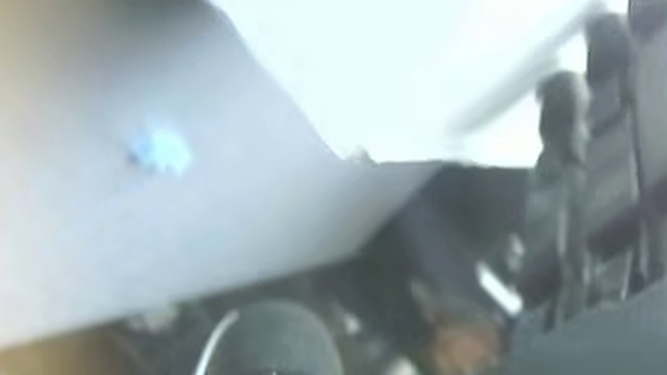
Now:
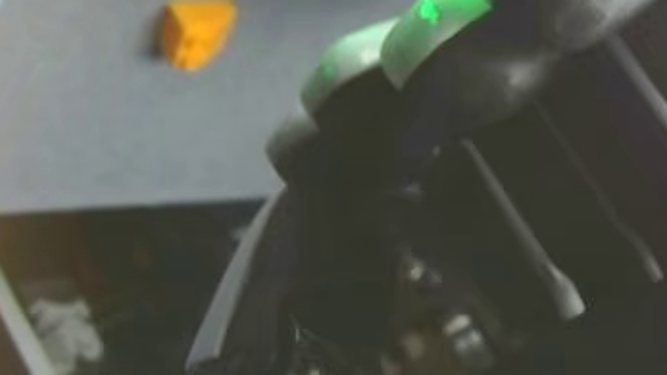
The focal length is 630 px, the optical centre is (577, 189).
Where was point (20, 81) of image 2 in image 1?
out of view
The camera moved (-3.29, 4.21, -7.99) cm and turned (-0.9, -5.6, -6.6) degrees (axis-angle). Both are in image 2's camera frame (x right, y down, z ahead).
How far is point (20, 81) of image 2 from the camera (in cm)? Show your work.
Same point in image 1: out of view, so can't triangulate
Depth by eye ~ 30.3 cm
